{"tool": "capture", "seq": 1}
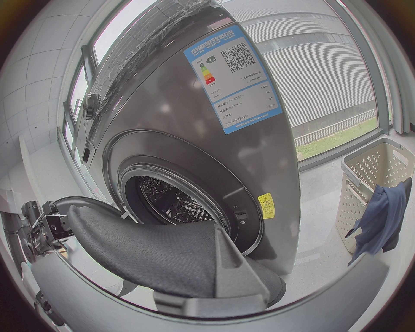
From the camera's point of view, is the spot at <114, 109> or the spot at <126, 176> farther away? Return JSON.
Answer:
{"answer": "spot at <126, 176>"}
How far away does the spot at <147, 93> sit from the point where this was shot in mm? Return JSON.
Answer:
{"answer_mm": 116}
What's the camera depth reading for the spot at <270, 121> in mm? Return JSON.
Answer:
{"answer_mm": 100}
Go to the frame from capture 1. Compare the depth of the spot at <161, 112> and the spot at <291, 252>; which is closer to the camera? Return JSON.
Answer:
{"answer": "spot at <161, 112>"}
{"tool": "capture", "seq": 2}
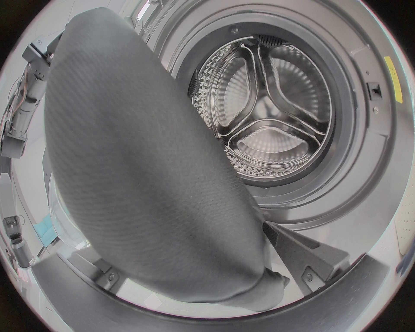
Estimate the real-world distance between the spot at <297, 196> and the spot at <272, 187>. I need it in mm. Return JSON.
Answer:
{"answer_mm": 74}
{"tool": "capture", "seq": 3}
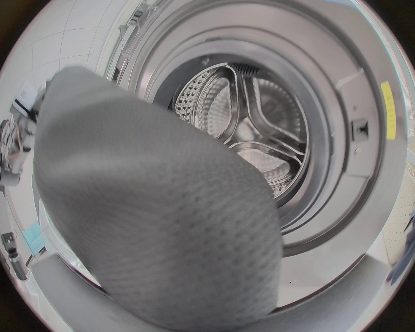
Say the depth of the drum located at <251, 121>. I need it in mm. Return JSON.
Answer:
{"answer_mm": 353}
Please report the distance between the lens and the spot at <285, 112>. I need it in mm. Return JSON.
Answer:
{"answer_mm": 302}
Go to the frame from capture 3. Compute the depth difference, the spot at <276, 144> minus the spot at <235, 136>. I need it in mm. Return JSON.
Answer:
{"answer_mm": -65}
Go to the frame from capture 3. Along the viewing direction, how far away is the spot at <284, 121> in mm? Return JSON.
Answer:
{"answer_mm": 313}
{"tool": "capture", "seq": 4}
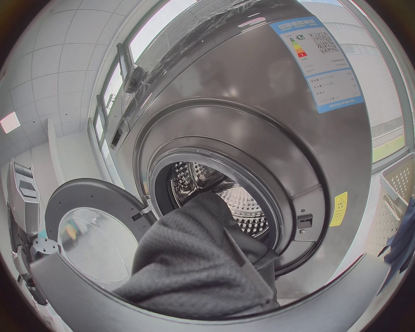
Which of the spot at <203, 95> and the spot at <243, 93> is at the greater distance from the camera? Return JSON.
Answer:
{"answer": "spot at <203, 95>"}
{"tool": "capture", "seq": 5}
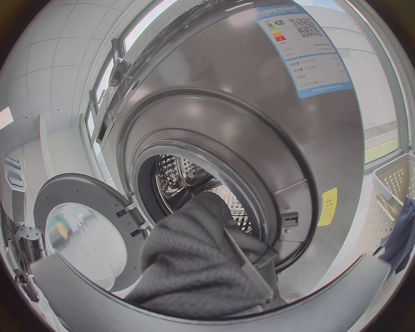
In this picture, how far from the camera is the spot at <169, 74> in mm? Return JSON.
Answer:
{"answer_mm": 107}
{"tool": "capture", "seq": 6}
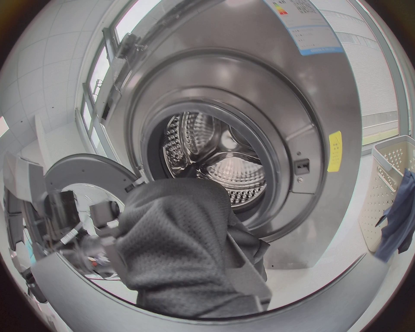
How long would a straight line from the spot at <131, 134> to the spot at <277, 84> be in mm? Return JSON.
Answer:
{"answer_mm": 323}
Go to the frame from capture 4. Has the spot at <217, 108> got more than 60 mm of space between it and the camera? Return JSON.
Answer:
{"answer": true}
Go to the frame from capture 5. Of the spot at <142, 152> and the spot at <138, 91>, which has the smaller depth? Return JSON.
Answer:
{"answer": "spot at <138, 91>"}
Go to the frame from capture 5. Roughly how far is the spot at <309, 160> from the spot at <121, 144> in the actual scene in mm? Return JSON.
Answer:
{"answer_mm": 333}
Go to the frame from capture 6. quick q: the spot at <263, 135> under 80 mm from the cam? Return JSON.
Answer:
{"answer": false}
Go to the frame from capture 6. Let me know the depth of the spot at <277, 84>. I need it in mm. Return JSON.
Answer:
{"answer_mm": 97}
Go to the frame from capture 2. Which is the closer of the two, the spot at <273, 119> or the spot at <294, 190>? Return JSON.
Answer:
{"answer": "spot at <294, 190>"}
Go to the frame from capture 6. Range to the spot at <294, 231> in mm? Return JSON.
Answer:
{"answer_mm": 169}
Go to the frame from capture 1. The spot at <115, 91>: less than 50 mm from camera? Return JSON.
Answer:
{"answer": false}
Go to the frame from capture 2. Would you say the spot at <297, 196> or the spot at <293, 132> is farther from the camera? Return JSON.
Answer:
{"answer": "spot at <293, 132>"}
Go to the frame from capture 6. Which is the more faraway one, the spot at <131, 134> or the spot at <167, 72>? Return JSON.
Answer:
{"answer": "spot at <131, 134>"}
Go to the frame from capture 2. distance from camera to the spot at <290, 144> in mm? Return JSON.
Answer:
{"answer_mm": 363}
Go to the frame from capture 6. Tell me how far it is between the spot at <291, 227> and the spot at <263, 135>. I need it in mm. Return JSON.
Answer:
{"answer_mm": 197}
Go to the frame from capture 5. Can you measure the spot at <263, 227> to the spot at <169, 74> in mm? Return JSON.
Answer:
{"answer_mm": 232}
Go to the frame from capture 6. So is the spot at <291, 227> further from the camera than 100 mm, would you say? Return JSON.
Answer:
{"answer": true}
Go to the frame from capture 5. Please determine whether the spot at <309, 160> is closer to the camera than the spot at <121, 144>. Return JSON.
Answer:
{"answer": true}
